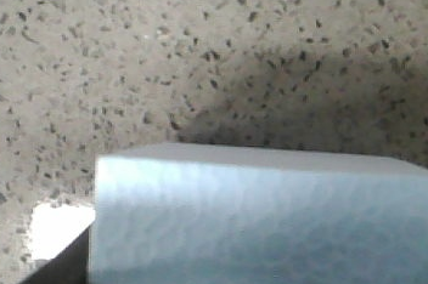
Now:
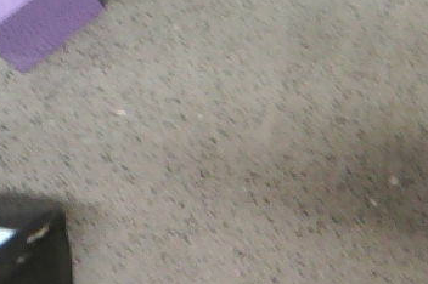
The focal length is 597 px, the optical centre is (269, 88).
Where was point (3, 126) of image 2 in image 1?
out of view
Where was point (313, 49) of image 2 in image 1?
out of view
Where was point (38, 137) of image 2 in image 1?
out of view
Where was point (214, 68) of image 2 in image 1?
out of view
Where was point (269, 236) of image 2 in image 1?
out of view
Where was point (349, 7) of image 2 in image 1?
out of view
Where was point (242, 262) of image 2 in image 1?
out of view
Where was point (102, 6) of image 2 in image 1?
out of view
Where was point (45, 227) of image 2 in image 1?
on the gripper
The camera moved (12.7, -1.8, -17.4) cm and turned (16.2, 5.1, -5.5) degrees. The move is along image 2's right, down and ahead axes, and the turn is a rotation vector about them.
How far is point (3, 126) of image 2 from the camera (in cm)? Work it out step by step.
Match in image 1: out of view, so can't triangulate
Estimated depth: about 33.6 cm
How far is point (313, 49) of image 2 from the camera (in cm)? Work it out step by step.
Match in image 1: out of view, so can't triangulate
Estimated depth: about 35.7 cm
